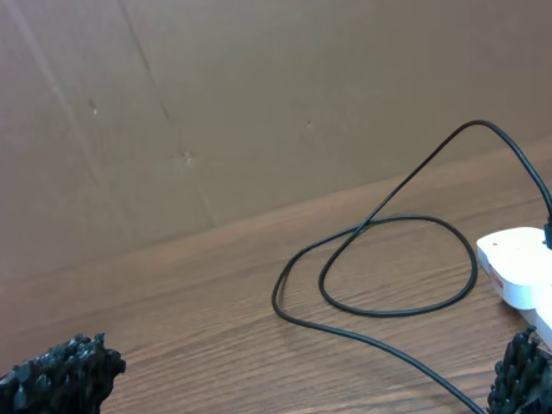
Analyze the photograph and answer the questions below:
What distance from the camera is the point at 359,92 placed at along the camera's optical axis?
572 millimetres

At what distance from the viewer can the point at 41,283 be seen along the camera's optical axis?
68.1cm

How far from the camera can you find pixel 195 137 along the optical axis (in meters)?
0.609

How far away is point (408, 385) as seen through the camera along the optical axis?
28.9 cm

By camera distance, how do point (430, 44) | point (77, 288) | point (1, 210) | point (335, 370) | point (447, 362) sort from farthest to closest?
1. point (1, 210)
2. point (77, 288)
3. point (430, 44)
4. point (335, 370)
5. point (447, 362)

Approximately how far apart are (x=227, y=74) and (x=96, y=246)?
359 millimetres

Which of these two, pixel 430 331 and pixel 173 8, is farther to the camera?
pixel 173 8

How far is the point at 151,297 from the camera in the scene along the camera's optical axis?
52.8 cm

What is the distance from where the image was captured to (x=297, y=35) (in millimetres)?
546

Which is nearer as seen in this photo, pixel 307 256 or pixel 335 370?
pixel 335 370

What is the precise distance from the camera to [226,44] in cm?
55.5

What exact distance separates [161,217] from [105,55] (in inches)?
9.76

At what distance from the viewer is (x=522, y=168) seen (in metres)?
0.510

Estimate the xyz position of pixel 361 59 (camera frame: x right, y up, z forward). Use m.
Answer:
(0.120, 0.204, 0.553)

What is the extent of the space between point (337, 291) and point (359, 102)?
29.3 centimetres

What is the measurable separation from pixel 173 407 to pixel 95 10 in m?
0.493

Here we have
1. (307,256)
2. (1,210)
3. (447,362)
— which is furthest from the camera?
(1,210)

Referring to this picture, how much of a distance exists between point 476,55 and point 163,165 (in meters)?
0.480

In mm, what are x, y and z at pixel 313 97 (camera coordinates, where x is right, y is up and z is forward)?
(55, 156, 578)

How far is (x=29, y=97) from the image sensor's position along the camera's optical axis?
59.6 cm

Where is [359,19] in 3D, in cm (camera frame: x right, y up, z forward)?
(11.2, 25.0, 53.3)

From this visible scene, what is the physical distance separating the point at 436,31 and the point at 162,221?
496mm
